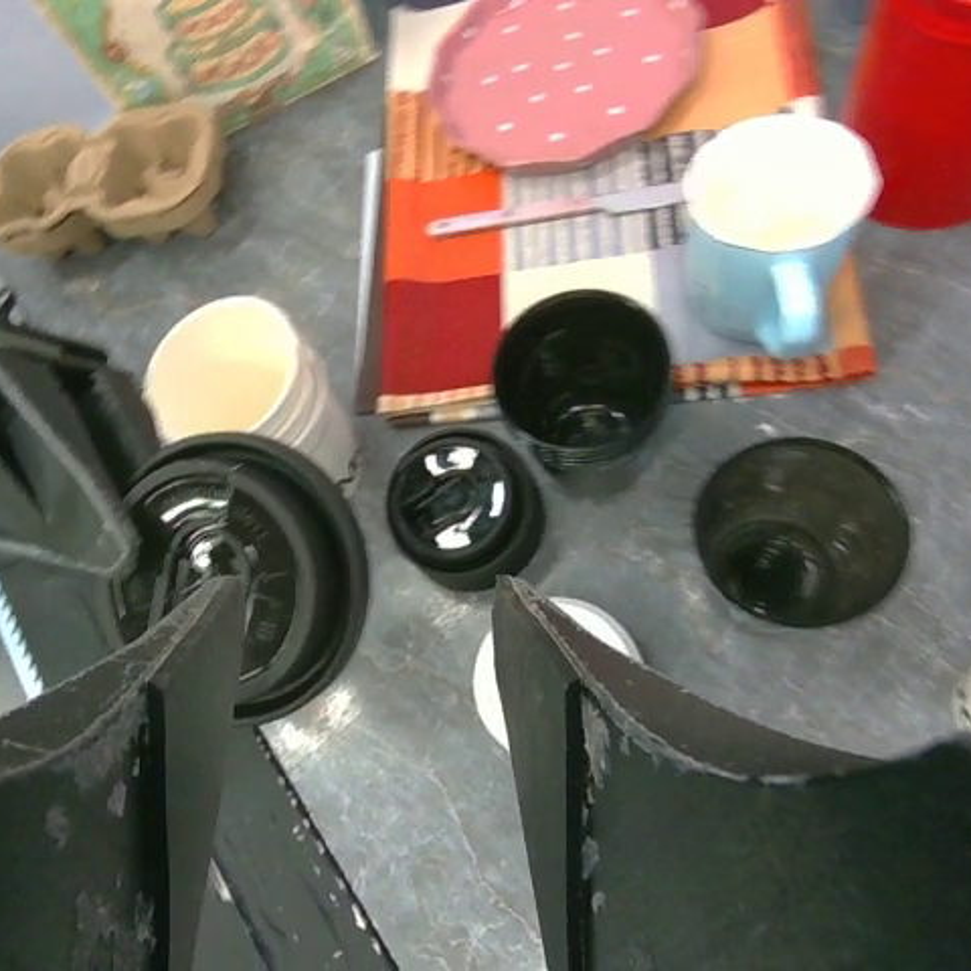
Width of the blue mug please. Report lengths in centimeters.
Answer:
around 8.2 cm
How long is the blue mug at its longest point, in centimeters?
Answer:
around 11.8 cm
